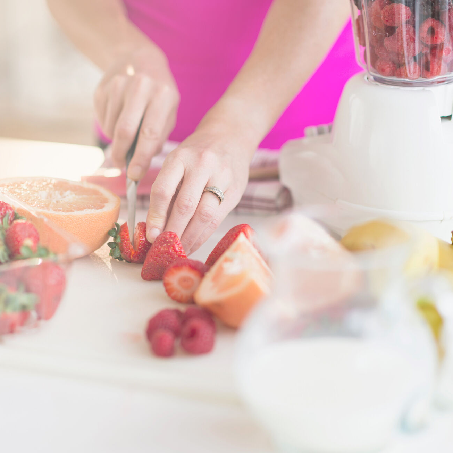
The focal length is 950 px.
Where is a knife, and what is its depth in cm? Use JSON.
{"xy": [131, 189], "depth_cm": 95.8}
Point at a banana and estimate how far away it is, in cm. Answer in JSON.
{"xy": [395, 238], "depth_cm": 71.1}
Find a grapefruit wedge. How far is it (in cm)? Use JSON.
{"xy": [65, 209], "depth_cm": 90.4}
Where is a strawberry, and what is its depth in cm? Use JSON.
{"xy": [5, 304], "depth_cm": 71.4}
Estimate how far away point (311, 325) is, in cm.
64.2
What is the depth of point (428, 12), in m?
0.834
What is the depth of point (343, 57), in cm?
115.5
